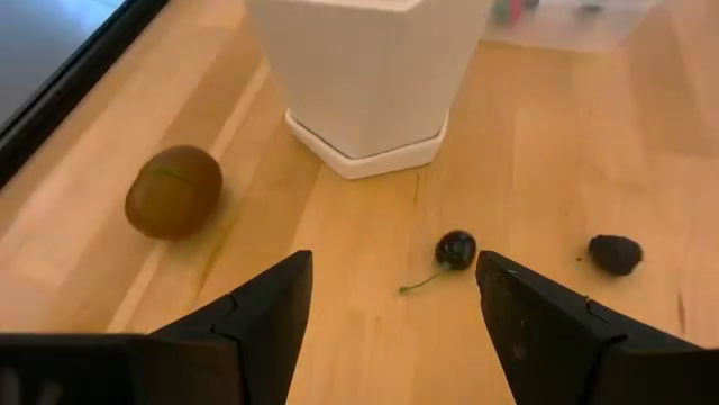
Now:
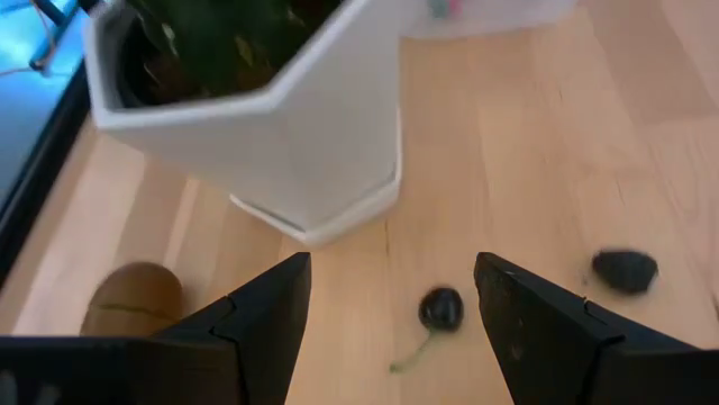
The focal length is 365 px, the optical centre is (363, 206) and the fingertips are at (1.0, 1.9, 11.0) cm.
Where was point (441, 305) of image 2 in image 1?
[458, 244]
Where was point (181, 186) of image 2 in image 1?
[242, 86]
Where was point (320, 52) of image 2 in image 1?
out of view
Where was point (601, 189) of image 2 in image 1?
[607, 192]
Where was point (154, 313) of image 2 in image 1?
[197, 188]
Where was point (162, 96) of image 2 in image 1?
out of view
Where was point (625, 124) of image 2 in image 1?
[637, 148]
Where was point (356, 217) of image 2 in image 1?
[396, 161]
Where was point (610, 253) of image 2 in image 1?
[607, 237]
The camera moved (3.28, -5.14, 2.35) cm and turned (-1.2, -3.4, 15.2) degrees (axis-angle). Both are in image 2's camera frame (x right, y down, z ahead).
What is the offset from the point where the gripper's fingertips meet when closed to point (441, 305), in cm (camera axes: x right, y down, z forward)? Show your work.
In image 1: (458, 244)
Lens distortion: small
Corrected for the turn = (458, 244) rotated by (1.2, 3.4, -15.2) degrees = (487, 207)
Parallax in y = 207 - 305 = -98 px
Pixels from centre = 207 - 206 = 1 px
Depth = (focal length * move down - pixels from centre * move ahead) / parallax = (365 * (-5.14) - 1 * 2.35) / (-98) = (-1876.1 - 2.35) / (-98) = -1878.45 / (-98) = 19.2 cm
Right of the camera = (x - centre x) * depth / focal length = (441 - 363) * 19.2 / 365 = 4.1 cm
Down from the camera = (y - centre y) * depth / focal length = (305 - 206) * 19.2 / 365 = 5.2 cm
From the fingertips = (right, down, depth) - fingertips = (4.1, 5.2, 19.2) - (1.0, 1.9, 11.0) = (3.1, 3.3, 8.2) cm
Between the fingers? no
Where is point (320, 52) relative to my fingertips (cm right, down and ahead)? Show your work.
In image 1: out of view, so can't triangulate
Depth ≈ 12.5 cm
Right of the camera = (x - centre x) * depth / focal length = (320 - 363) * 12.5 / 365 = -1.5 cm
Down from the camera = (y - centre y) * depth / focal length = (52 - 206) * 12.5 / 365 = -5.3 cm
From the fingertips = (right, down, depth) - fingertips = (-1.5, -5.3, 12.5) - (1.0, 1.9, 11.0) = (-2.5, -7.2, 1.5) cm
Between the fingers? no
